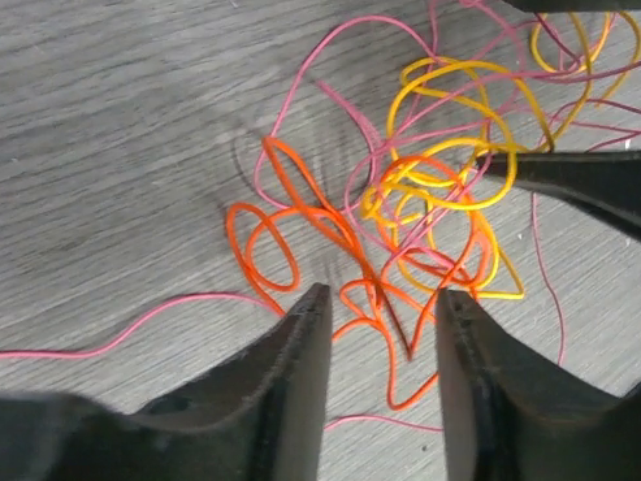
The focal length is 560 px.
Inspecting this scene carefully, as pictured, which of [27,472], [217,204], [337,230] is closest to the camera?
[27,472]

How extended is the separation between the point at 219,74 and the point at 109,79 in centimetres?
2.8

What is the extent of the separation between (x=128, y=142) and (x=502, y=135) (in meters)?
0.141

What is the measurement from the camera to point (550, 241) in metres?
0.260

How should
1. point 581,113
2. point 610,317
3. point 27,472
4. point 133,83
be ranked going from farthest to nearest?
1. point 610,317
2. point 581,113
3. point 133,83
4. point 27,472

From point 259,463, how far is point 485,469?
29 mm

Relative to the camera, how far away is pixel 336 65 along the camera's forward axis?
17.5 centimetres

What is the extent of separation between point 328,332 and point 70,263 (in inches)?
3.00

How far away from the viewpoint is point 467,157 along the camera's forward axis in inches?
8.49

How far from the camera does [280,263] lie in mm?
192

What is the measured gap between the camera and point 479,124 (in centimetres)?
21.2

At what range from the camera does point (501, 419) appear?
6.2 centimetres

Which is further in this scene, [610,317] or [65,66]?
[610,317]

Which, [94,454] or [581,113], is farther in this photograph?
[581,113]

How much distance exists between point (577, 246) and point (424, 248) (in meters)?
0.104

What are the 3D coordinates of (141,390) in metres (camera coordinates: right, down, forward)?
(-0.055, 0.046, 0.184)

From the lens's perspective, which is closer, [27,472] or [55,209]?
[27,472]

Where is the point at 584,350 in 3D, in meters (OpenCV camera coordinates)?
(0.155, 0.065, 0.312)

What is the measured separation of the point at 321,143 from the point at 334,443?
5.01 inches

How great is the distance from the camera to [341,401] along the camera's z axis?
0.750 ft

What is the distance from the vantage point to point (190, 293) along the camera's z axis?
18.0 cm

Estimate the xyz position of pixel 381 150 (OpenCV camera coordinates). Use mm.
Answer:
(22, -32, 194)

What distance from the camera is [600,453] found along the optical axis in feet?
0.133
